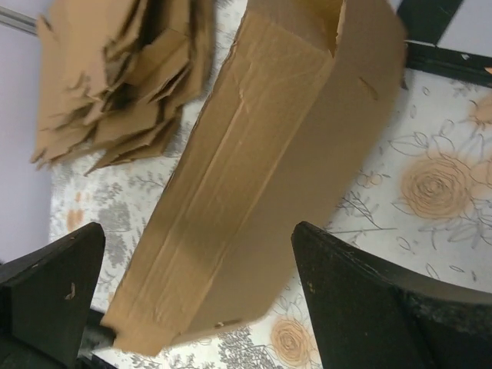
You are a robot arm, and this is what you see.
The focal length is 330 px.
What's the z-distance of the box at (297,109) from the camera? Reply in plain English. Estimated at 15.8 centimetres.
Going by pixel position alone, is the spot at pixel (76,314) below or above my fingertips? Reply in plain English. In the photo, the spot at pixel (76,314) is below the fingertips.
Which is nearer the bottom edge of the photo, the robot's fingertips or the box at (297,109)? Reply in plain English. The robot's fingertips are closer to the bottom edge than the box at (297,109).
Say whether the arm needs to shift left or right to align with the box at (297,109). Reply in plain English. Right, that's it.
